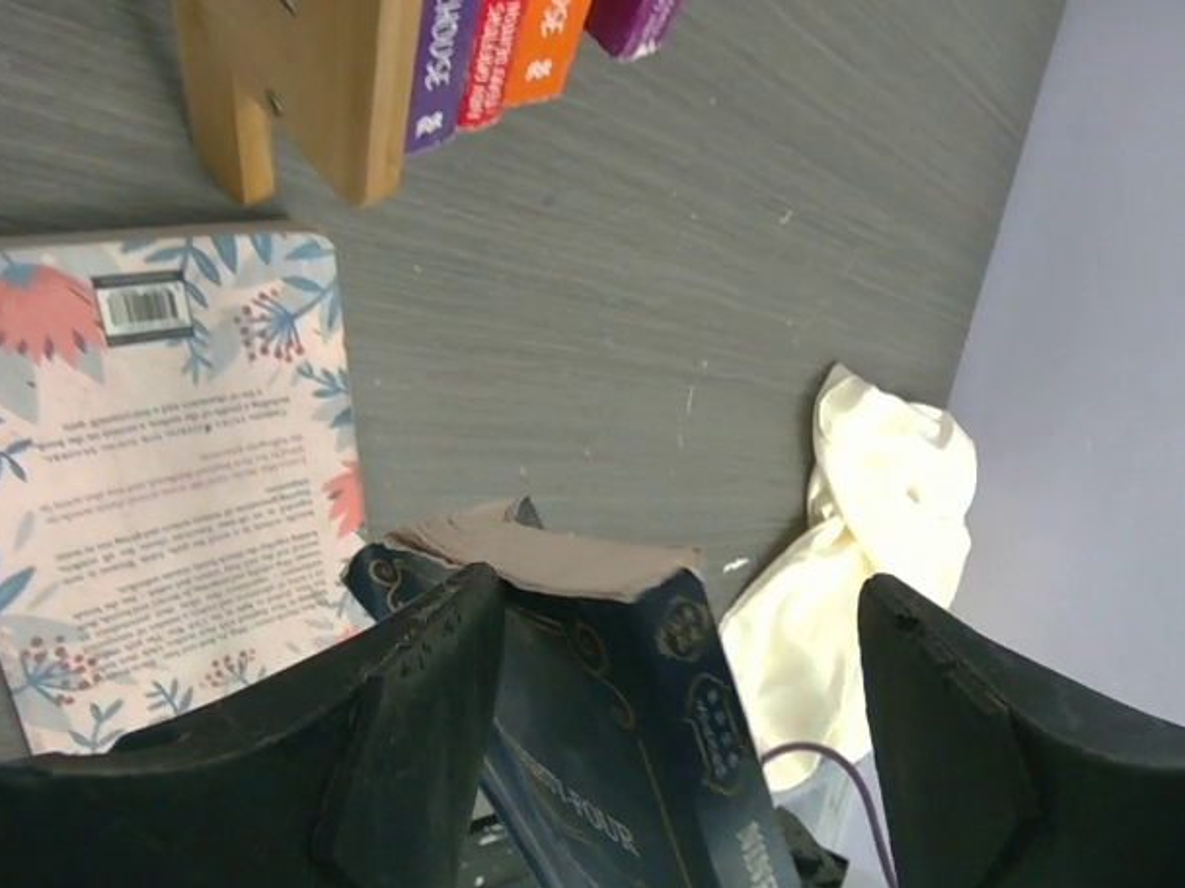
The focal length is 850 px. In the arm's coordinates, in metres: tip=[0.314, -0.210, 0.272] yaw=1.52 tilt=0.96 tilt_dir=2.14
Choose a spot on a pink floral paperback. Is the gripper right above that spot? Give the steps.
Pink floral paperback: at (121, 369)
Where the gripper would land: (182, 365)
Offset right in the image ≈ -0.018 m
Offset up in the image ≈ 0.002 m
Image right, in the arm's axes = (cos(yaw), sin(yaw)) = (cos(1.52), sin(1.52)) = (0.051, 0.999)
Image up, in the arm's axes = (-sin(yaw), cos(yaw)) = (-0.999, 0.051)
Move = offset right · image right + offset up · image up = -0.018 · (0.051, 0.999) + 0.002 · (-0.999, 0.051) = (-0.003, -0.018) m
Goal = tip + move = (0.314, -0.210) + (-0.003, -0.018) = (0.311, -0.228) m
Distance to move = √((-0.003)² + (-0.018)²) = 0.018 m
Lined up (within 0.02 m)? 0.018 < 0.02, so yes
